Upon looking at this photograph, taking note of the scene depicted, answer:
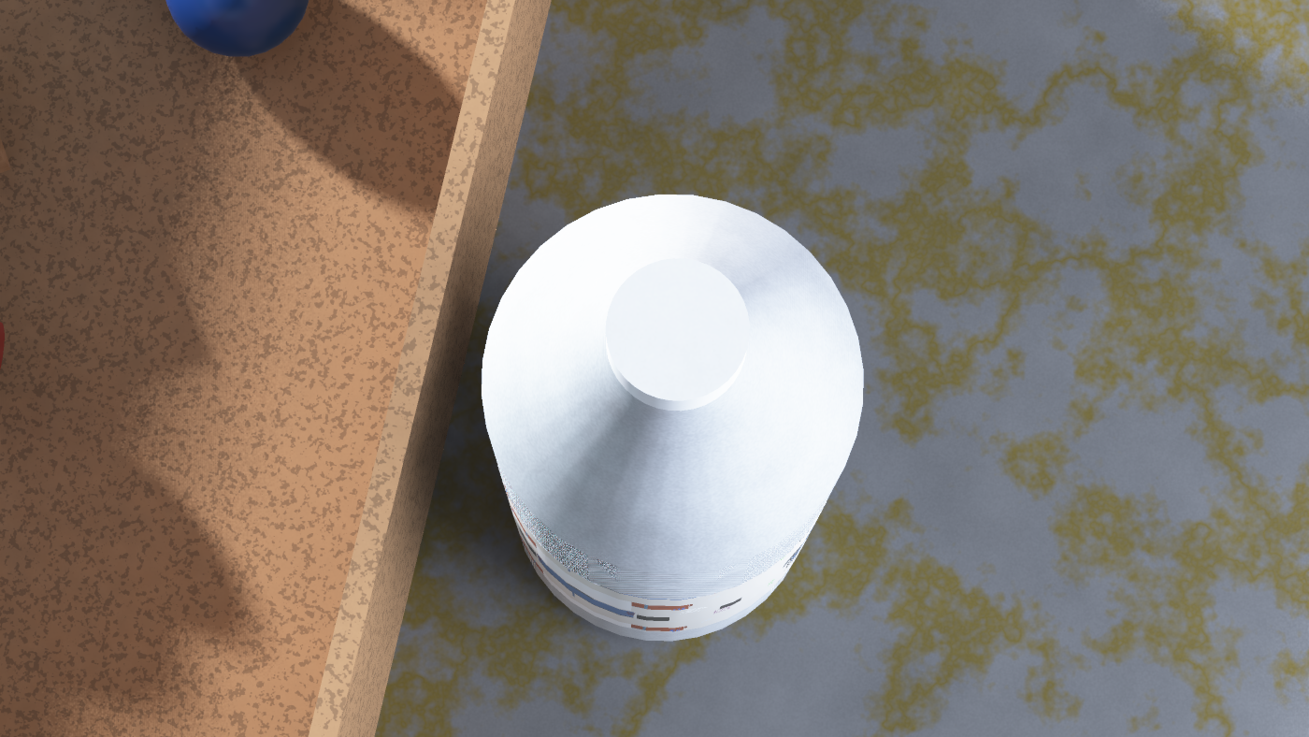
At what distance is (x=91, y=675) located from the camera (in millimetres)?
1026

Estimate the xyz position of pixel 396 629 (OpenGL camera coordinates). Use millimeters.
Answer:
(-75, -76, -1021)

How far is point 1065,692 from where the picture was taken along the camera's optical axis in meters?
1.031

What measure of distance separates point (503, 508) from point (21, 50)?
200 millimetres

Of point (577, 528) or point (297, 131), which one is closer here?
point (577, 528)

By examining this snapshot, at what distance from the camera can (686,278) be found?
732 mm

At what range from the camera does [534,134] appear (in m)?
1.053

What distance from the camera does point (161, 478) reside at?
40.73 inches

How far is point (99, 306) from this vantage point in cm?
104.2

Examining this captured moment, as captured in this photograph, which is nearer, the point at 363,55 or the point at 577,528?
the point at 577,528

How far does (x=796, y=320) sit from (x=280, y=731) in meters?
0.304

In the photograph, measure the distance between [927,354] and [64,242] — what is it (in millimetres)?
259

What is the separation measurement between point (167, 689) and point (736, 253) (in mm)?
315

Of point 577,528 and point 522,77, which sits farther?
point 522,77

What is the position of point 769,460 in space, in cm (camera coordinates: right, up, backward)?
(2.6, -2.0, -77.9)

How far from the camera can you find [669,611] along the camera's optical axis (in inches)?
36.06

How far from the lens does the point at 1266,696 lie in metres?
1.031

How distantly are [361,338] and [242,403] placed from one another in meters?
0.040

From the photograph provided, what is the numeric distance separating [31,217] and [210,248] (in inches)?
2.14

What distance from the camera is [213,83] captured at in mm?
1052

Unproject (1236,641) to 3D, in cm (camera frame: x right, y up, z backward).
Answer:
(17.1, -8.0, -103.3)
